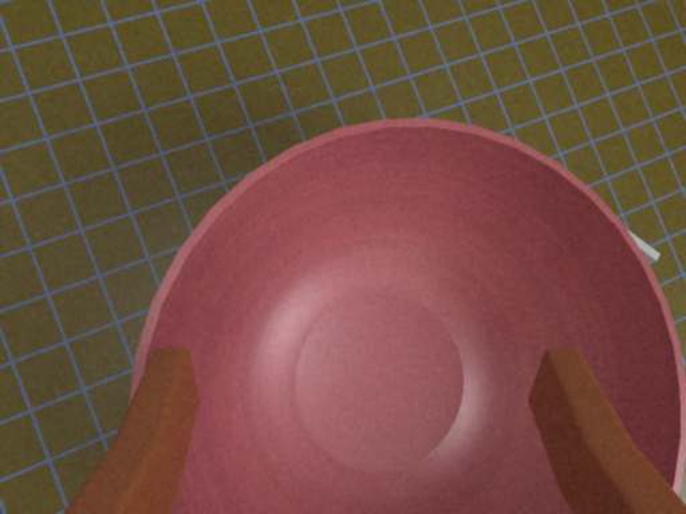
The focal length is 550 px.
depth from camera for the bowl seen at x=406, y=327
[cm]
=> About 24.5 centimetres.
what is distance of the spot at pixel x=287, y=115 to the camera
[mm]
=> It's about 248 millimetres away.
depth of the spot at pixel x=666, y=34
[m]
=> Depth: 0.300 metres.
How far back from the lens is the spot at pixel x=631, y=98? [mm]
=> Around 290 millimetres.
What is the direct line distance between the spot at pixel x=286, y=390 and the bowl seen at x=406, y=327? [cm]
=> About 6.0 centimetres.
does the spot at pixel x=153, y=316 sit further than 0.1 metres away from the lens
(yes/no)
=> yes
